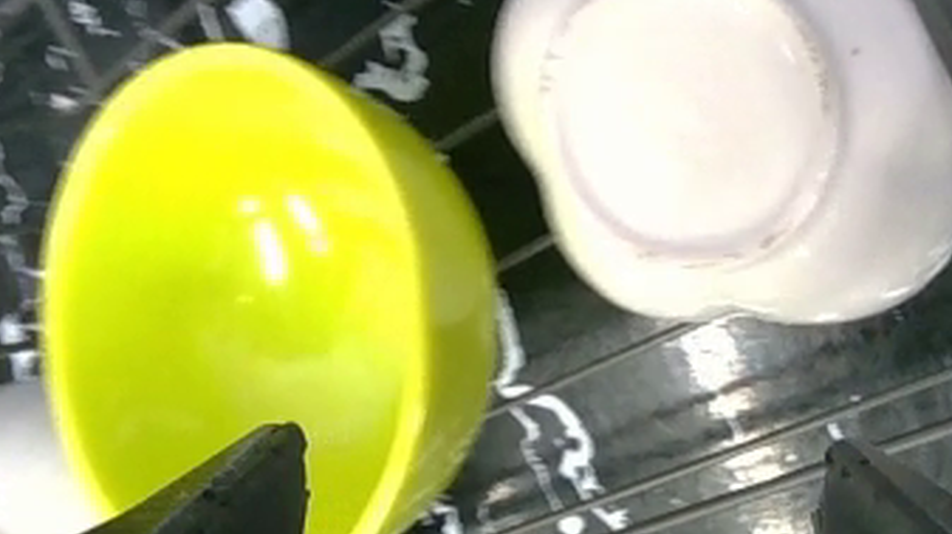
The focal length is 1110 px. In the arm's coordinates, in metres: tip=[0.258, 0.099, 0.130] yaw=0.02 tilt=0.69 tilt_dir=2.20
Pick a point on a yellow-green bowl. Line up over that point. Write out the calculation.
Yellow-green bowl: pixel (266, 258)
Spot straight below the gripper: (709, 321)
Error right in the image ≈ -0.108 m
Error up in the image ≈ -0.001 m
Image right, in the arm's axes = (cos(yaw), sin(yaw)) = (cos(0.02), sin(0.02)) = (1.000, 0.020)
Image up, in the arm's axes = (-sin(yaw), cos(yaw)) = (-0.020, 1.000)
Move = error right × image right + error up × image up = -0.108 × (1.000, 0.020) + (-0.001) × (-0.020, 1.000) = (-0.108, -0.003) m
New position = tip + move = (0.258, 0.099) + (-0.108, -0.003) = (0.150, 0.096) m
Length of the move = √((-0.108)² + (-0.003)²) = 0.108 m
Lined up already (within 0.02 m)? 0.108 ≥ 0.02, so no
